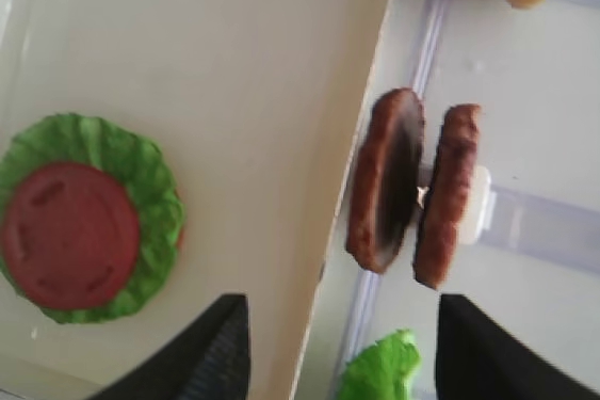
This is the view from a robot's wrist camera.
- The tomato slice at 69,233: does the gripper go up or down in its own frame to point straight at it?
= down
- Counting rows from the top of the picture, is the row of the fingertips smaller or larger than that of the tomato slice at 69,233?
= larger
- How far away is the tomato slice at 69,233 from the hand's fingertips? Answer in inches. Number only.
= 9.3
